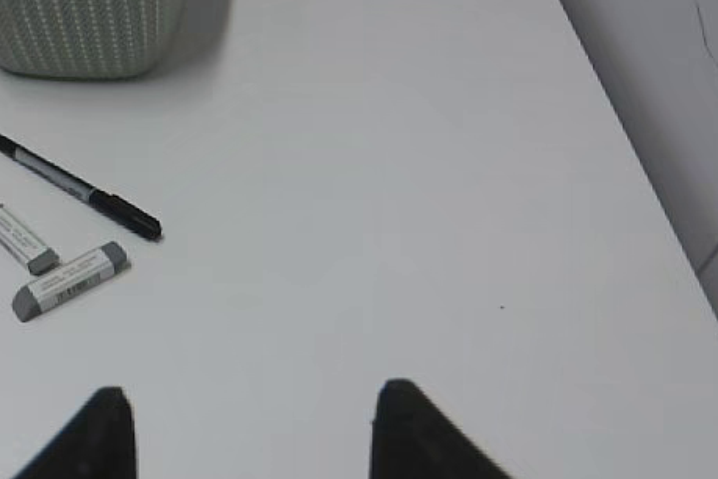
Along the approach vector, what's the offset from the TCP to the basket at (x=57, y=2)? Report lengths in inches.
Approx. 15.6 in.
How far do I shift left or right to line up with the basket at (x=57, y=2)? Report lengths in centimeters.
That's 11.3 cm to the left.
